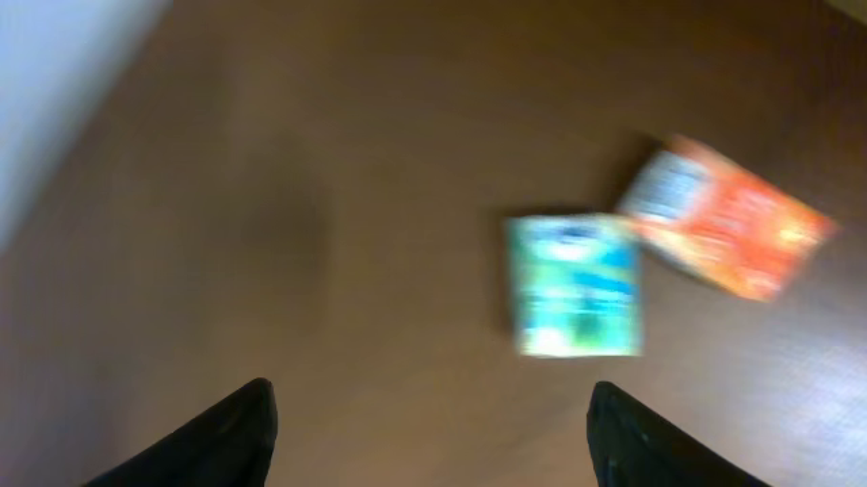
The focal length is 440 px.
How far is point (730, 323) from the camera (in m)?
0.23
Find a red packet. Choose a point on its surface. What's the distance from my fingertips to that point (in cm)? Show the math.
Where the fingertips would meet: at (428, 403), depth ≈ 9.5 cm
Red packet: at (729, 229), depth ≈ 22.5 cm
Ahead = object depth - fingertip depth = 22.5 - 9.5 = 13.0 cm
Right of the fingertips ≈ 15.5 cm
Down from the fingertips ≈ -4.1 cm
Total distance = √(ahead² + right² + down²) = √(13.0² + 15.5² + (-4.1)²) = 20.6 cm
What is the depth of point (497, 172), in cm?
25.9
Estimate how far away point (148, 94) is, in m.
0.31
